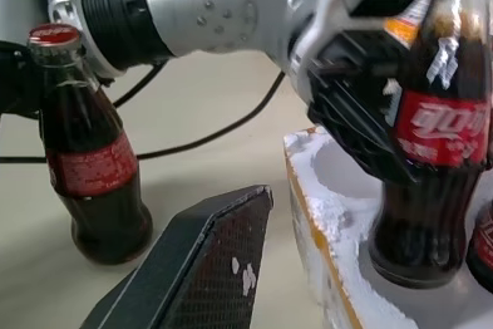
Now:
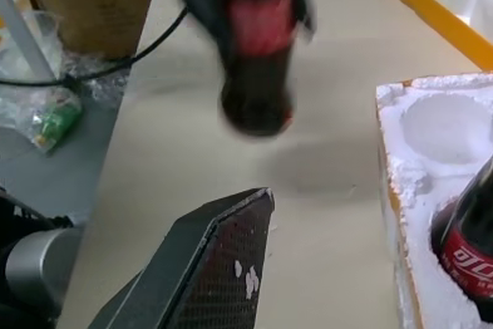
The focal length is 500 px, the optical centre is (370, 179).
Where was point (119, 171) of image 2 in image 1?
[1, 256]
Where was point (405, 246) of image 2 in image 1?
[339, 277]
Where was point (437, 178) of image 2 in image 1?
[356, 212]
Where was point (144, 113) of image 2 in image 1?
[23, 191]
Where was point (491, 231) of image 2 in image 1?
[416, 252]
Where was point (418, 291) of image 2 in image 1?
[360, 318]
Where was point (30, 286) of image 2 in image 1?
out of view
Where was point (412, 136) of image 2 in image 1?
[324, 178]
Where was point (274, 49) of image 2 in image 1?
moved
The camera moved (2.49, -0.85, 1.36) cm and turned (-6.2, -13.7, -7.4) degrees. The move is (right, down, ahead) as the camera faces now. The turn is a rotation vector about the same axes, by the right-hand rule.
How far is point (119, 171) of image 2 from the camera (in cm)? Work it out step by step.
In image 1: (1, 256)
Lens distortion: too large to triangulate
Estimated depth ≈ 40.5 cm
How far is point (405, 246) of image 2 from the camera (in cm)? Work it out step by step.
In image 1: (339, 277)
Lens distortion: small
Without the rotation = (339, 277) rotated by (6.2, 13.7, 7.4) degrees = (450, 225)
Disparity in x = 450 − 405 = 45 px
Pixels from centre = 450 − 370 = 80 px
Depth = (focal length × move right − pixels from centre × move ahead) / disparity = (500 × 2.49 − 80 × 1.36) / 45 = (1245 − 108.8) / 45 = 1136.2 / 45 = 25.2 cm
